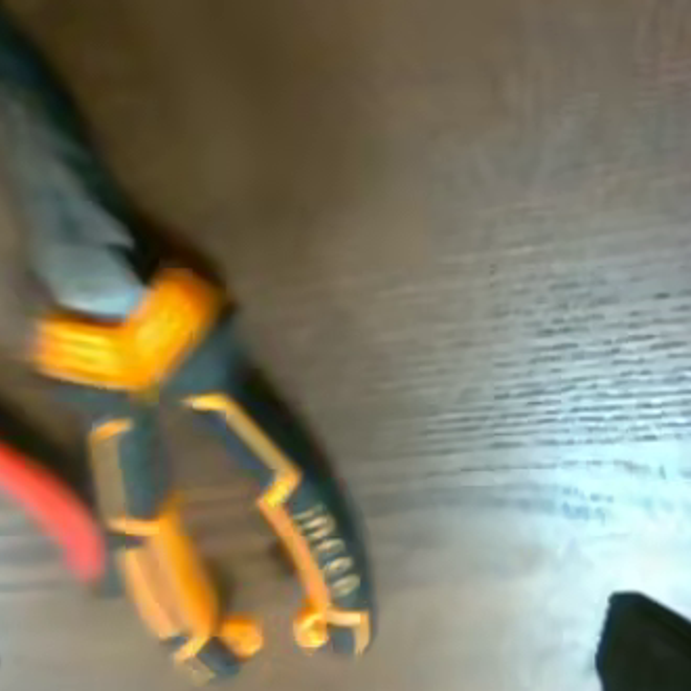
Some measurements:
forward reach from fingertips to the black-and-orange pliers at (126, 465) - 52 mm
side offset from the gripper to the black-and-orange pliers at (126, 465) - 34 mm to the left
